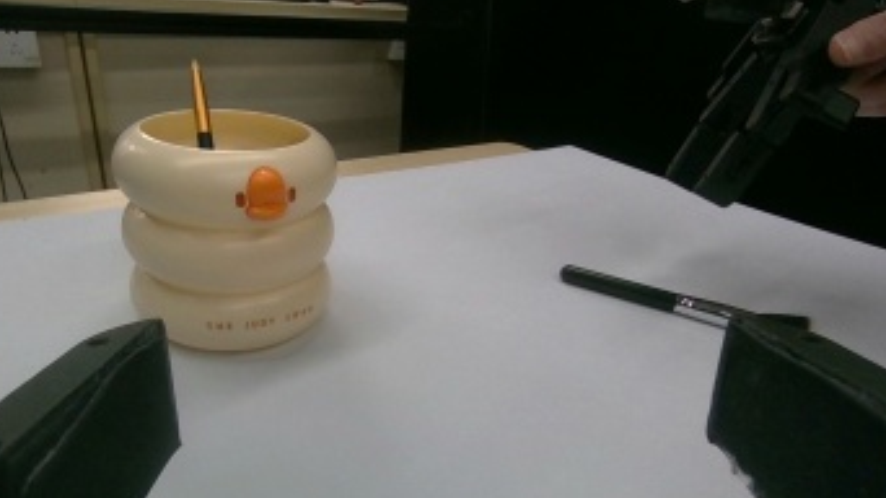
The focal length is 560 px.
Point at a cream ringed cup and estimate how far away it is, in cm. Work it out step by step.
Location: (231, 221)
Endpoints: (123, 229), (332, 229)
Apparent size = 332 - 123 = 209 px
Real size ~ 9.7 cm
Depth = focal length * real size / apparent size = 560 * 9.7 / 209 = 26.0 cm
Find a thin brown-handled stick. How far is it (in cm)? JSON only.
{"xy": [200, 107], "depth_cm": 28.1}
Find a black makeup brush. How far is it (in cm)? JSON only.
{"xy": [669, 299], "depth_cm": 35.4}
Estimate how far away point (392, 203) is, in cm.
47.9
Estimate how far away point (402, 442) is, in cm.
23.6
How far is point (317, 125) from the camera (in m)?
1.774
